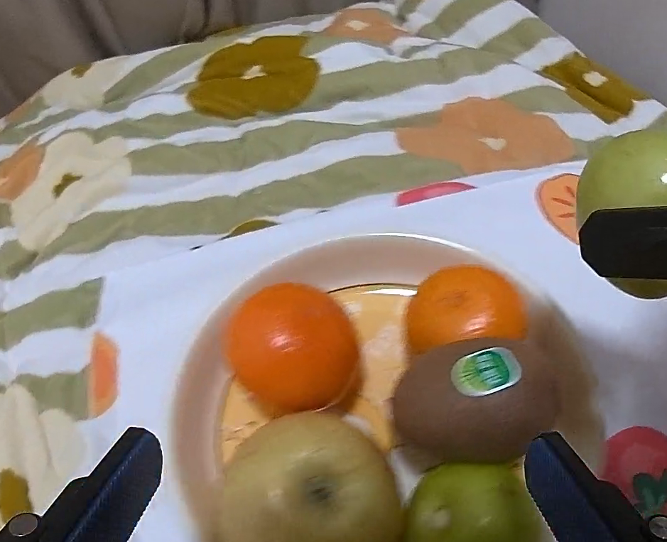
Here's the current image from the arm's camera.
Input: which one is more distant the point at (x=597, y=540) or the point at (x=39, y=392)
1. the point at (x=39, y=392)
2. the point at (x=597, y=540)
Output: 1
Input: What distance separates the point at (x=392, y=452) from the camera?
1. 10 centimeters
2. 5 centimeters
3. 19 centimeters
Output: 3
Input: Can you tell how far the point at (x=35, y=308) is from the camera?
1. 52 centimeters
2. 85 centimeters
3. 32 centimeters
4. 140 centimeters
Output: 1
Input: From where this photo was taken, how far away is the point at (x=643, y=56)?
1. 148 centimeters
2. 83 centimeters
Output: 2
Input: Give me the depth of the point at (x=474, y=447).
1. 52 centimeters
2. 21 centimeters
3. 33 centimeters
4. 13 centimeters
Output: 4
